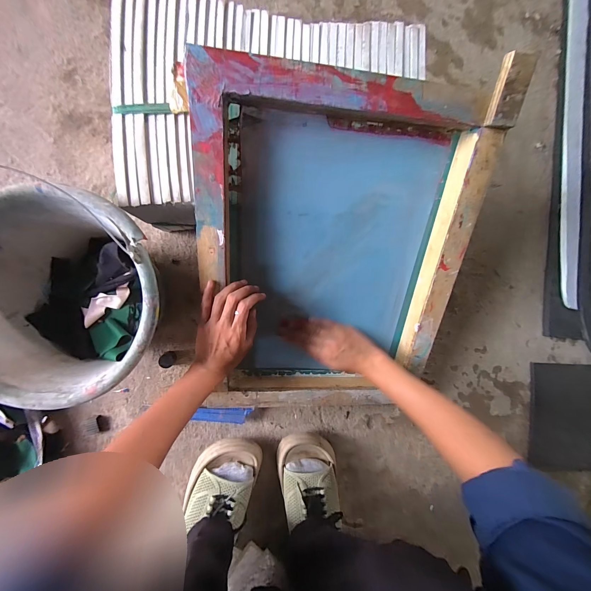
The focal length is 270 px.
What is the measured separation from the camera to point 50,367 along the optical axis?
13.72 inches

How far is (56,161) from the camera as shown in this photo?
446 millimetres

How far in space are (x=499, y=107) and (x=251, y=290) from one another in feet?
1.19

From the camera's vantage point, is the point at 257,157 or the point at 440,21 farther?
the point at 440,21

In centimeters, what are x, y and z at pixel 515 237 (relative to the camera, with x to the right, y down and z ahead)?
(47.4, -12.4, 57.4)

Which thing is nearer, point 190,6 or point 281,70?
point 281,70

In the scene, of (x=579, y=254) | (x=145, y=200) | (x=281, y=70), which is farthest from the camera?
(x=579, y=254)

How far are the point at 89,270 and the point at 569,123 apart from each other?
97.5cm

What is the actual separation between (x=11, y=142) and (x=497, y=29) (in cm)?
95.9

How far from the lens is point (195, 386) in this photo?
1.102 feet

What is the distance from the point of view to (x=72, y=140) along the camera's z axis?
452 mm

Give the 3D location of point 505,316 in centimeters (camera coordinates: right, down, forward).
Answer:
(44.1, 4.5, 55.8)

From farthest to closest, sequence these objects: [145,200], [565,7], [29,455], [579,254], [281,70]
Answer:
[565,7]
[579,254]
[29,455]
[145,200]
[281,70]

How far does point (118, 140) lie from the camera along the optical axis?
33.0 centimetres

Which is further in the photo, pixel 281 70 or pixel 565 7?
pixel 565 7

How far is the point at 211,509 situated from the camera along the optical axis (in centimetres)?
40.4

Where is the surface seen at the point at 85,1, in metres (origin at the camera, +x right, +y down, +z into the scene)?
(-0.360, -0.504, 0.457)

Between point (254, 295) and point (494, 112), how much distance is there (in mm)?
354

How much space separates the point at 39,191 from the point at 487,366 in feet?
2.56

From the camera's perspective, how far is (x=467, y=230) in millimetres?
364

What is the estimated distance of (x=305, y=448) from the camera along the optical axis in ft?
1.52

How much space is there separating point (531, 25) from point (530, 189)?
0.36m

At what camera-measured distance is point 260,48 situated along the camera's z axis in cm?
36.5
